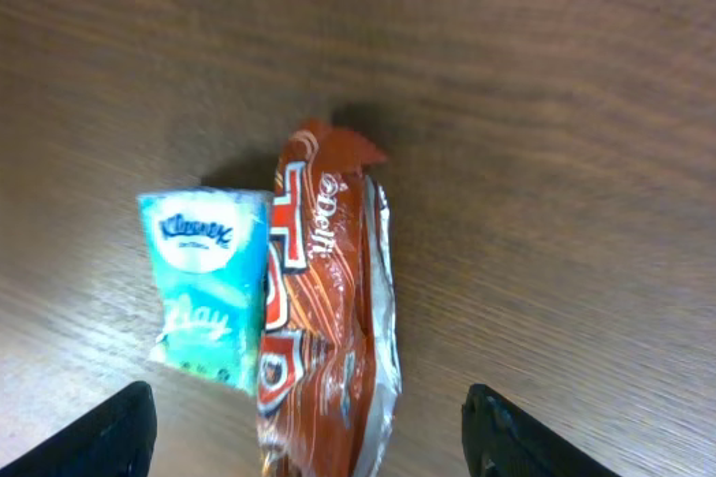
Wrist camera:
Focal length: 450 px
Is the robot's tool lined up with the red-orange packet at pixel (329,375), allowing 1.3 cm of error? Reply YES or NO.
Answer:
NO.
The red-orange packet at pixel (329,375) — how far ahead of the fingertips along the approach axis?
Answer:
4.4 cm.
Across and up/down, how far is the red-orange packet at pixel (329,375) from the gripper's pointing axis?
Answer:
Right 0.8 cm / down 2.9 cm.
